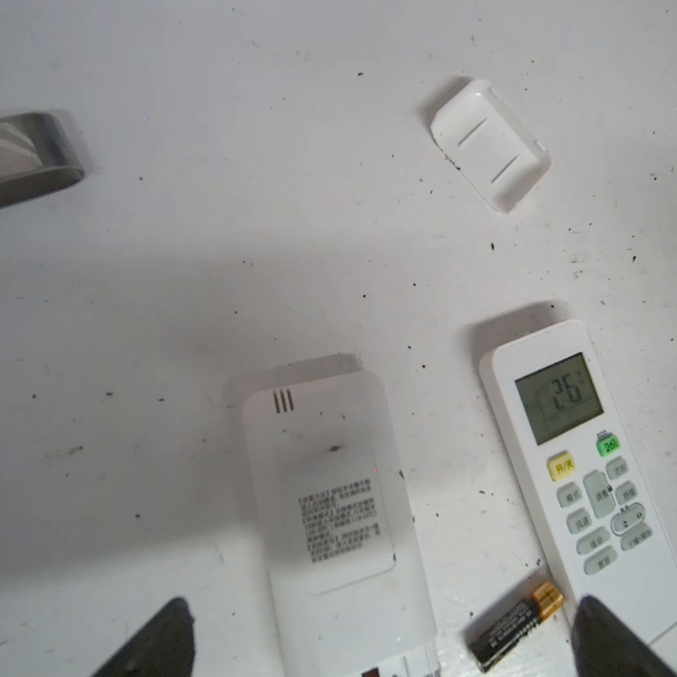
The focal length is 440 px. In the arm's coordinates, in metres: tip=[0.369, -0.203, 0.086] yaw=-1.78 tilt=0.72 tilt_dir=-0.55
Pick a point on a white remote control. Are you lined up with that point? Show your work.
White remote control: at (566, 440)
Where the gripper would land, going straight down: (327, 564)
Gap right in the image ≈ 0.100 m
Gap up in the image ≈ 0.040 m
Image right, in the arm's axes = (cos(yaw), sin(yaw)) = (cos(-1.78), sin(-1.78)) = (-0.208, -0.978)
Image up, in the arm's axes = (-sin(yaw), cos(yaw)) = (0.978, -0.208)
Move = gap right · image right + gap up · image up = 0.100 · (-0.208, -0.978) + 0.040 · (0.978, -0.208) = (0.018, -0.106) m
Target = tip + move = (0.369, -0.203) + (0.018, -0.106) = (0.387, -0.309) m
Distance to move = √(0.018² + (-0.106)²) = 0.108 m
Lined up (within 0.02 m)? 0.108 ≥ 0.02, so no
